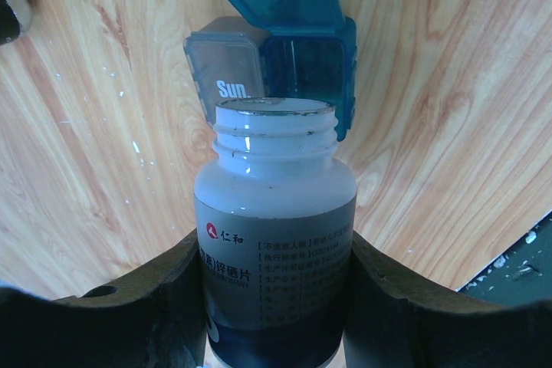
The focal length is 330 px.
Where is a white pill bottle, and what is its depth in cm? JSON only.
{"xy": [275, 189], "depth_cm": 8.6}
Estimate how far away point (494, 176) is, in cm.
13.6
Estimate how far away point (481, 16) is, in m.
0.099
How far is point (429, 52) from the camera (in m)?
0.111
